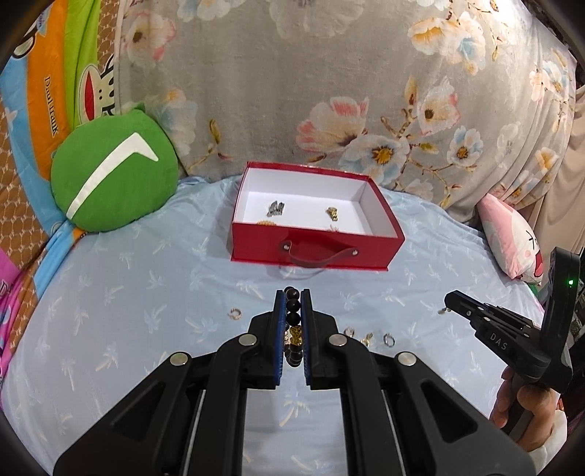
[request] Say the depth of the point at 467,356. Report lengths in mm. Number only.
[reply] 287
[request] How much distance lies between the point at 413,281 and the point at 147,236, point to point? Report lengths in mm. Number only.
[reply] 592
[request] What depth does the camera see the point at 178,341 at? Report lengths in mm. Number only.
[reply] 264
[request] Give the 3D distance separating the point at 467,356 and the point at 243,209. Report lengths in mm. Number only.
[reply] 569
